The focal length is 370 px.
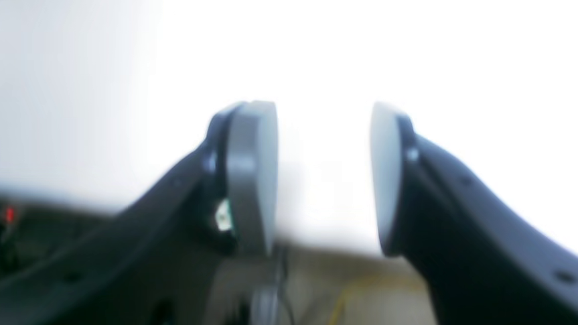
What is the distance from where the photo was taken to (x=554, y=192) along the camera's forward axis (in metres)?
0.15

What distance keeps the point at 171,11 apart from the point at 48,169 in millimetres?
104

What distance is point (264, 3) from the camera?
19.3cm

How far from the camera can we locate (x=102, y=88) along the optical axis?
203 millimetres

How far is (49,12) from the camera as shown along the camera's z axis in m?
0.21

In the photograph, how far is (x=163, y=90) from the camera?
0.20 meters

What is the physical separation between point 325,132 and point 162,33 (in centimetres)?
10.2

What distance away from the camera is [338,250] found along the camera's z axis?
17.0 cm

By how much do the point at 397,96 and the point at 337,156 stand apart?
41 mm

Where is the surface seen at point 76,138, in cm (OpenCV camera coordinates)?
(-11.0, -1.3, 20.2)

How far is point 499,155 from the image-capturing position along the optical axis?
15.9cm

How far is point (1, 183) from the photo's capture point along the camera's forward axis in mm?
207

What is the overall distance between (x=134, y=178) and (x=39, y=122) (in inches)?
2.55

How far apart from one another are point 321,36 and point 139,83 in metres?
0.10

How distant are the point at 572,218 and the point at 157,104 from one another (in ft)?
0.67

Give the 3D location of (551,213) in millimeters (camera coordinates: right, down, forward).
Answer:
(115, 22, 151)

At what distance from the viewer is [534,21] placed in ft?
0.54

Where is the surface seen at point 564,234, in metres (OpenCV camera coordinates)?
(0.120, 0.031, 0.150)
